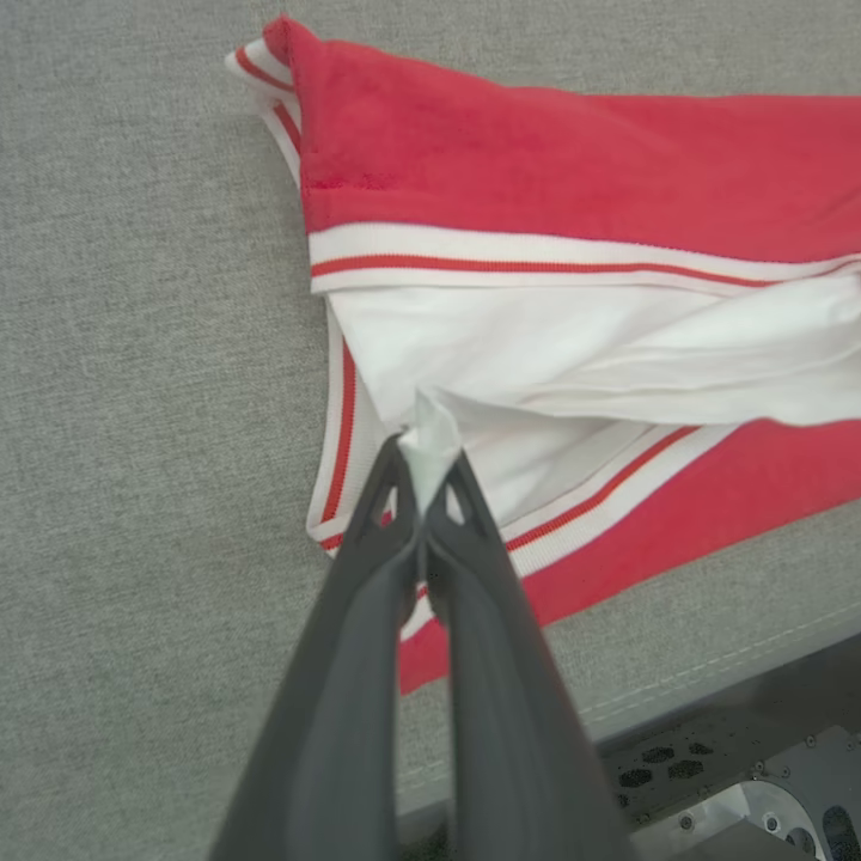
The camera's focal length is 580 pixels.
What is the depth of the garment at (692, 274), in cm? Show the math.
Physical size ≈ 16.7 cm
Opposite edges: (673, 564), (704, 98)
Size in pixels = sqrt((704 - 673)^2 + (564 - 98)^2) = 467 px
Distance = focal length * physical size / size in pixels = 580 * 16.7 / 467 = 20.7 cm
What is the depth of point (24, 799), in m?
0.155
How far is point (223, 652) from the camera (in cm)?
16.8
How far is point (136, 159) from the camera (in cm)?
17.8
